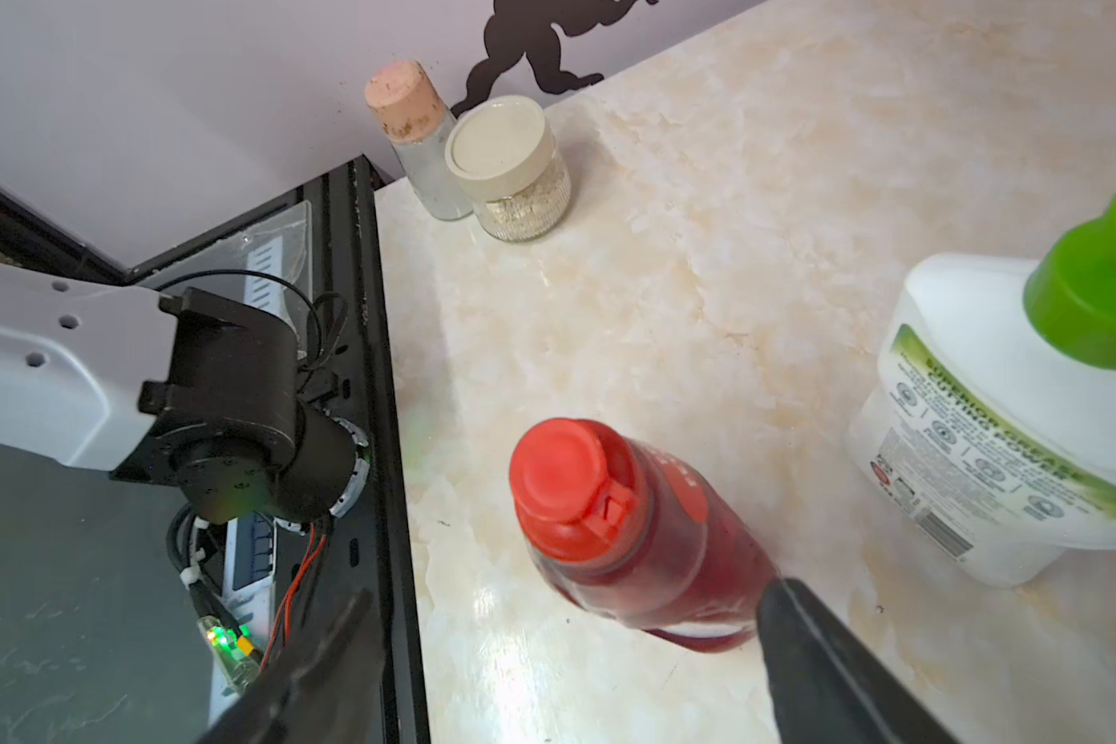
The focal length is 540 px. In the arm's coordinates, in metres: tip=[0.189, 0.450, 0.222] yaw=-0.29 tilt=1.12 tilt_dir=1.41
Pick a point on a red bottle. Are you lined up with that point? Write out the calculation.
Red bottle: pixel (645, 547)
Where the gripper would land if lowered straight down: (686, 694)
Offset right in the image ≈ 0.010 m, ignoring height (the point only appears left of the landing spot because of the viewpoint)
Offset up in the image ≈ 0.016 m
Image right, in the arm's axes = (cos(yaw), sin(yaw)) = (cos(-0.29), sin(-0.29)) = (0.958, -0.286)
Image up, in the arm's axes = (-sin(yaw), cos(yaw)) = (0.286, 0.958)
Move = offset right × image right + offset up × image up = 0.010 × (0.958, -0.286) + 0.016 × (0.286, 0.958) = (0.014, 0.012) m
Goal = tip + move = (0.189, 0.450) + (0.014, 0.012) = (0.203, 0.462) m
Length of the move = √(0.014² + 0.012²) = 0.018 m
Lined up (within 0.02 m)? 0.018 < 0.02, so yes
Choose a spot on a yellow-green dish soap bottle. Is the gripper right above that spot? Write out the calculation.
Yellow-green dish soap bottle: pixel (1046, 430)
Where the gripper would land if lowered straight down: (686, 694)
Offset right in the image ≈ 0.118 m
Offset up in the image ≈ 0.048 m
Image right, in the arm's axes = (cos(yaw), sin(yaw)) = (cos(-0.29), sin(-0.29)) = (0.958, -0.286)
Image up, in the arm's axes = (-sin(yaw), cos(yaw)) = (0.286, 0.958)
Move = offset right × image right + offset up × image up = 0.118 × (0.958, -0.286) + 0.048 × (0.286, 0.958) = (0.127, 0.012) m
Goal = tip + move = (0.189, 0.450) + (0.127, 0.012) = (0.316, 0.462) m
Length of the move = √(0.127² + 0.012²) = 0.128 m
Lined up (within 0.02 m)? 0.128 ≥ 0.02, so no
